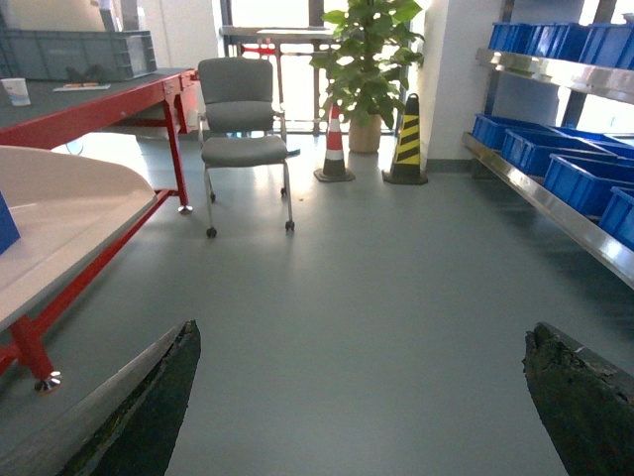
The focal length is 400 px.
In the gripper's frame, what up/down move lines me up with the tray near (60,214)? down: 6.6 centimetres
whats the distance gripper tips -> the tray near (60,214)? 31.0 centimetres
